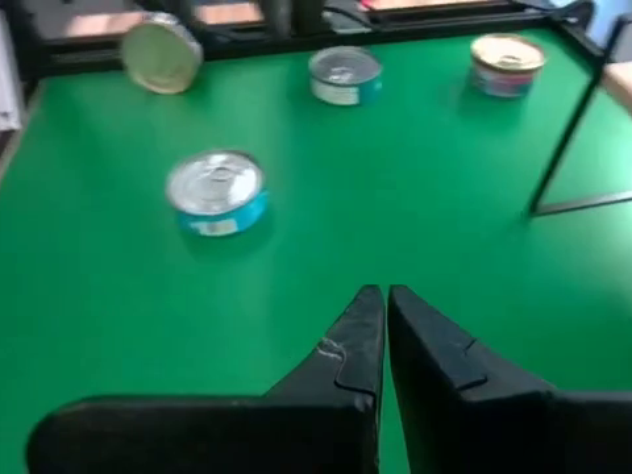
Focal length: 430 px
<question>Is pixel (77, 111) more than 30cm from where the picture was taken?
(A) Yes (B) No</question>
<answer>A</answer>
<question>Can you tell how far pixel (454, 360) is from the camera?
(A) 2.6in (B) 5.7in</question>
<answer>A</answer>
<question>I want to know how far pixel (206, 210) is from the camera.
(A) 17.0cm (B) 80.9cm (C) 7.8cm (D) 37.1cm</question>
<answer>D</answer>
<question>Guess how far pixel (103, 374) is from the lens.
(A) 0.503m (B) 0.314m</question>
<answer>B</answer>
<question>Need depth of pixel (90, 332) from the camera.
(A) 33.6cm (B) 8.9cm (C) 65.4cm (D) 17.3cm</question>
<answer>A</answer>
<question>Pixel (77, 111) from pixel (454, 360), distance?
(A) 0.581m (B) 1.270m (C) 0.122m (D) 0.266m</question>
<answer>A</answer>
